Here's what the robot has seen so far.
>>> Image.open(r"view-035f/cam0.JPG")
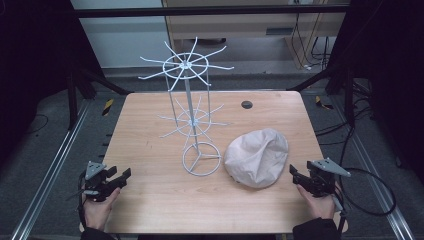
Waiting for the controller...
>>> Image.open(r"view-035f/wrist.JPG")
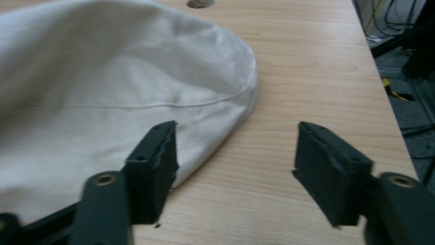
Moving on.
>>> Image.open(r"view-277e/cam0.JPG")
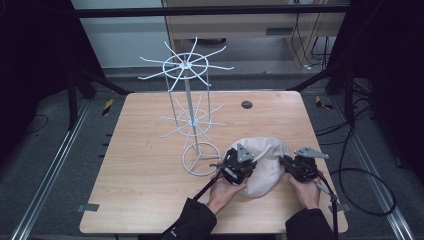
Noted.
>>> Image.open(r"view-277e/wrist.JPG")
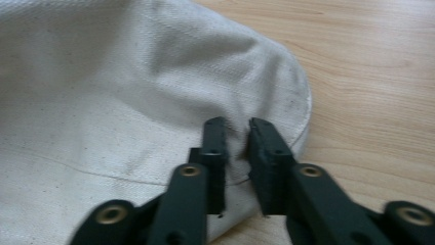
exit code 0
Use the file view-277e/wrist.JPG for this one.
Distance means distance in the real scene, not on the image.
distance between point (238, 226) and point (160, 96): 7.4 cm.
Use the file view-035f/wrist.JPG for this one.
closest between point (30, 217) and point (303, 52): Point (30, 217).
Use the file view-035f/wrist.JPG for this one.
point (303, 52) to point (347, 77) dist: 6.2 cm.
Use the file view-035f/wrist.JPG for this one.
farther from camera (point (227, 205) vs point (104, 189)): Point (227, 205).
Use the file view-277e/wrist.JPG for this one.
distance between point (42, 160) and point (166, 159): 7.5 cm.
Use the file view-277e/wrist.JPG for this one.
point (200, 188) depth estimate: 6.1 cm.
